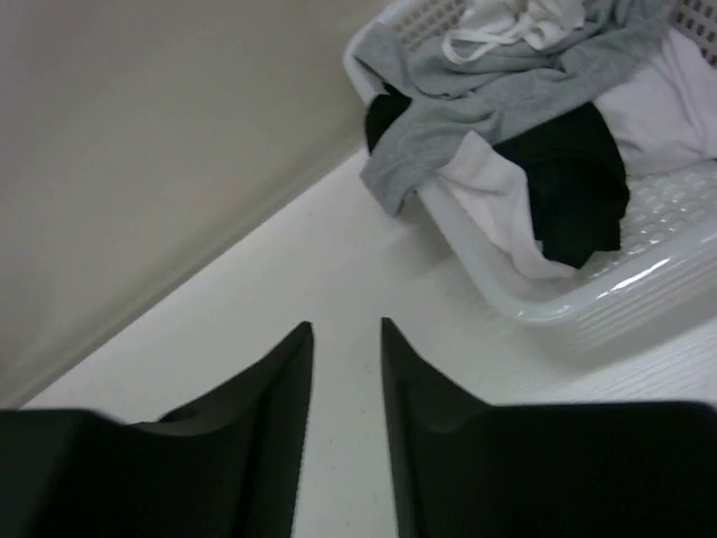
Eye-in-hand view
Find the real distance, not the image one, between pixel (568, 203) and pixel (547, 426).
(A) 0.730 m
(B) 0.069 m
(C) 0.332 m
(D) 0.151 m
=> C
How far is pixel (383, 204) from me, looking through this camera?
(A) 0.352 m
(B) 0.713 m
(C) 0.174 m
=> A
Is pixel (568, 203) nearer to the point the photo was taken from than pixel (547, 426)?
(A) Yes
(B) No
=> B
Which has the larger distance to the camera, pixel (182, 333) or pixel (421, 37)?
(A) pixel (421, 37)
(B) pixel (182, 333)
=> B
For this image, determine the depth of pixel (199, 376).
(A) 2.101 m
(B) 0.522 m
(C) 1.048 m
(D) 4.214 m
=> B
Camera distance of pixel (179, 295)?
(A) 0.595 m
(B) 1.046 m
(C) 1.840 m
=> A
